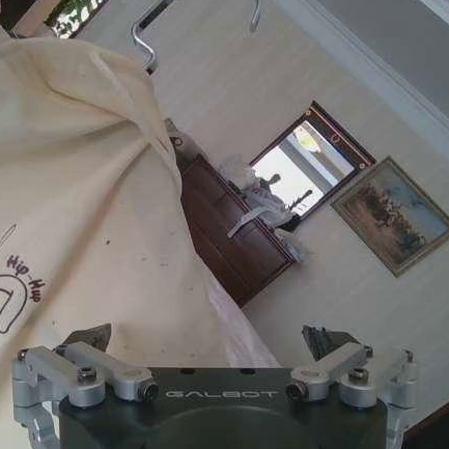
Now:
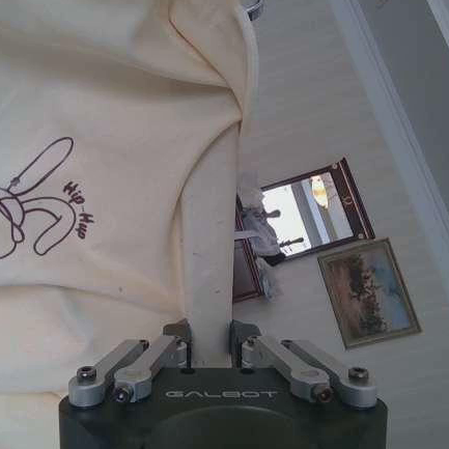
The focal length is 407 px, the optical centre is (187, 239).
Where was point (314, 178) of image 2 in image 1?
[296, 130]
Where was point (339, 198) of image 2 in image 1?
[326, 140]
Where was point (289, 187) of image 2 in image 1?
[278, 148]
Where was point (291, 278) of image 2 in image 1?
[315, 234]
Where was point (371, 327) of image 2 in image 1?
[411, 246]
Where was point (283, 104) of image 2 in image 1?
[234, 77]
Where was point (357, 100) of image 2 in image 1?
[300, 41]
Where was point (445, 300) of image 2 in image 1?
out of view
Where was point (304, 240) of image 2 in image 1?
[313, 190]
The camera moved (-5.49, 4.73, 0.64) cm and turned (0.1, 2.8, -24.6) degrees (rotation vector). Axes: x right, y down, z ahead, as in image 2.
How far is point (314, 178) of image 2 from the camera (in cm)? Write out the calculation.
In image 1: (296, 130)
Lens distortion: small
With the camera's turn undone = (296, 130) rotated by (-0.1, -2.8, 24.6) degrees = (310, 183)
Shift in y = 183 - 178 = 5 px, too small to triangulate
Depth by eye ≈ 361.3 cm
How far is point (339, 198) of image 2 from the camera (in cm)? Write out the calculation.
In image 1: (326, 140)
Lens distortion: small
With the camera's turn undone = (326, 140) rotated by (-0.1, -2.8, 24.6) degrees = (332, 204)
Shift in x = 332 - 339 = -7 px, too small to triangulate
Depth by eye ≈ 354.3 cm
